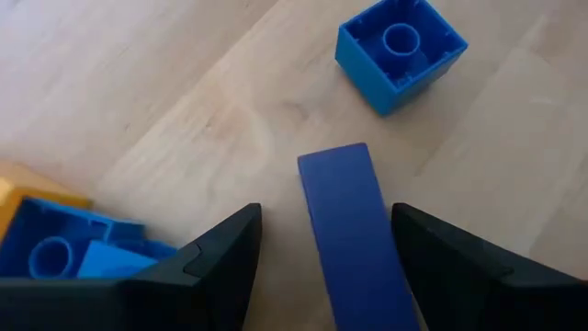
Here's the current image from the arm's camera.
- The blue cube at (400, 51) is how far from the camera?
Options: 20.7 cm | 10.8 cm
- 10.8 cm
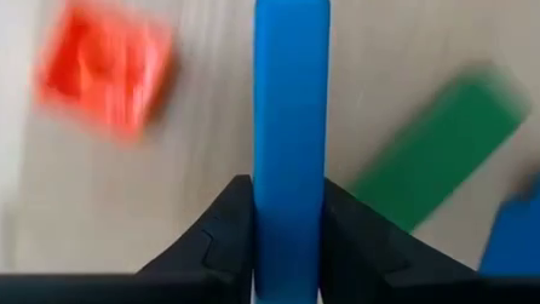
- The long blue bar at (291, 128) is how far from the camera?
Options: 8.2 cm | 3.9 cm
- 8.2 cm
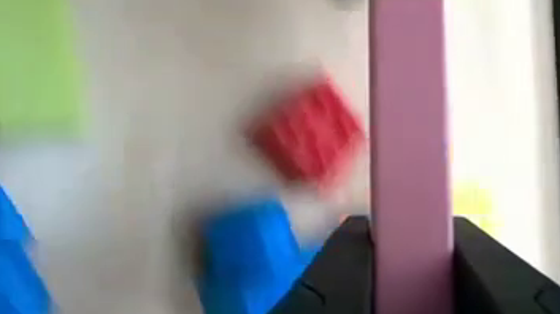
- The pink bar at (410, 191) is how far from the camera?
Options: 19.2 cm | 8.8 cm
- 8.8 cm
